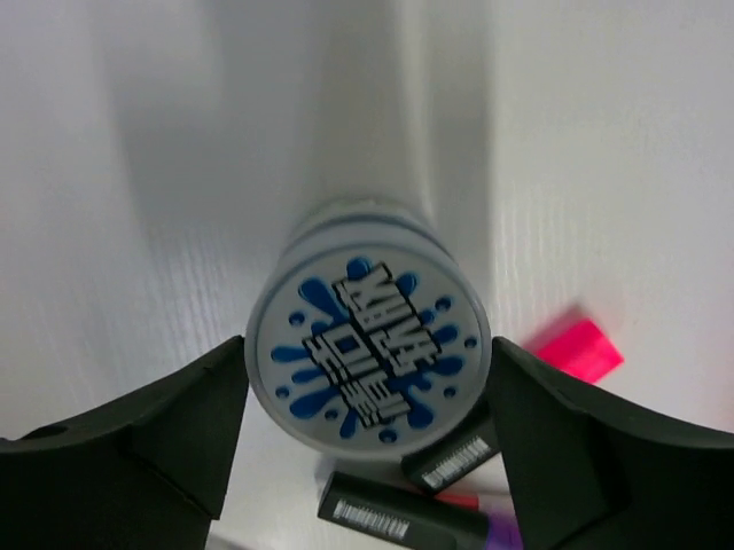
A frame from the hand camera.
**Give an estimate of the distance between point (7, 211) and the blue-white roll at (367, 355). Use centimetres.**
15.1

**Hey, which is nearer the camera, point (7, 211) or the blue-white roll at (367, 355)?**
blue-white roll at (367, 355)

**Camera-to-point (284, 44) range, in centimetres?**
15.4

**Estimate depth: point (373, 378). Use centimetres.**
11.7

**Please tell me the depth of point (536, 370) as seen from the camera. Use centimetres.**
11.0

